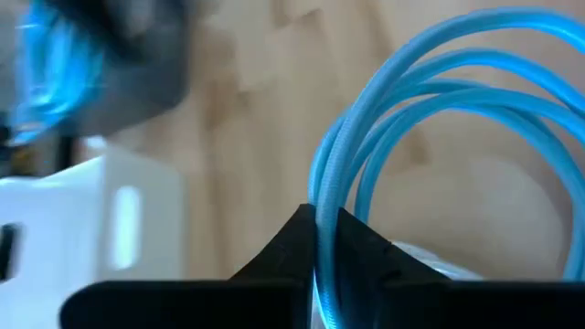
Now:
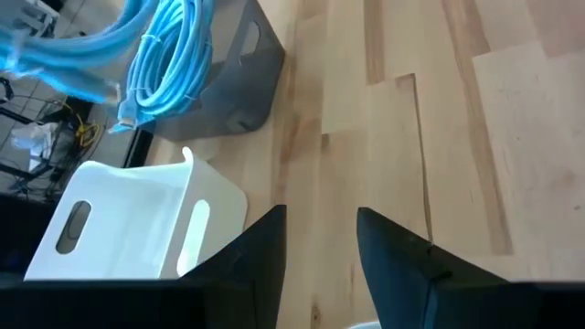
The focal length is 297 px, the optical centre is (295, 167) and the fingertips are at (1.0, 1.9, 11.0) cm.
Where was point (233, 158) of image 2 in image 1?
[161, 139]
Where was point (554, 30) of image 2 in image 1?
out of view
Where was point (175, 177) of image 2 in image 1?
[101, 173]
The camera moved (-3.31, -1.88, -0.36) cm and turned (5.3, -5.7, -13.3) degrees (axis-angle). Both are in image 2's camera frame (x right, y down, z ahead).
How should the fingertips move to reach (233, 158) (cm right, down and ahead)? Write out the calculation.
In image 1: (161, 139)
Lens distortion: small
Corrected for the turn = (161, 139) rotated by (-5.3, 5.7, 13.3) degrees = (202, 142)
Parallax in x = 202 − 233 = -31 px
Pixels from centre = 202 − 295 = -93 px
Depth = (focal length × move right − pixels from centre × move ahead) / parallax = (297 × (-3.31) − (-93) × (-0.36)) / (-31) = (-983.07 − 33.48) / (-31) = -1016.55 / (-31) = 32.8 cm
Right of the camera = (x − centre x) × depth / focal length = (233 − 295) × 32.8 / 297 = -6.8 cm
Down from the camera = (y − centre y) × depth / focal length = (158 − 167) × 32.8 / 297 = -1.0 cm
Offset = (right, down, depth) − fingertips = (-6.8, -1.0, 32.8) − (1.0, 1.9, 11.0) = (-7.8, -2.9, 21.8) cm
Between the fingers? no
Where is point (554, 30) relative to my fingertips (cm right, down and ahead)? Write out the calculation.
In image 1: out of view, so can't triangulate
Depth ≈ 21.3 cm
Right of the camera ≈ 18.8 cm
Down from the camera ≈ -9.9 cm
Offset = (right, down, depth) − fingertips = (18.8, -9.9, 21.3) − (1.0, 1.9, 11.0) = (17.8, -11.8, 10.3) cm
Between the fingers? no
